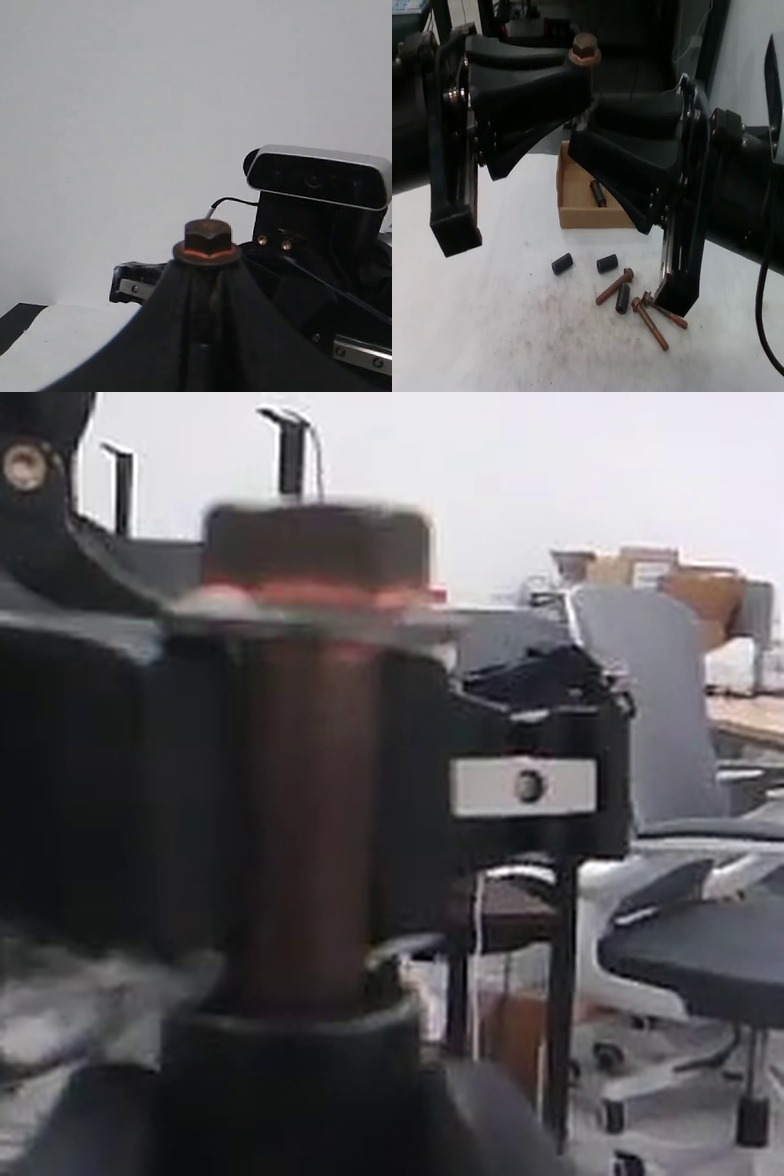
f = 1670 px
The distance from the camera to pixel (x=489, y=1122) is 0.1 metres.
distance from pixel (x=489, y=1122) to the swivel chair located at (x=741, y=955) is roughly 2.6 metres
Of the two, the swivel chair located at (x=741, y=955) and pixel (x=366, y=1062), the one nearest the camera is pixel (x=366, y=1062).
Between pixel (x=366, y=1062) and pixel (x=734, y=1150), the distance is 2.8 metres.
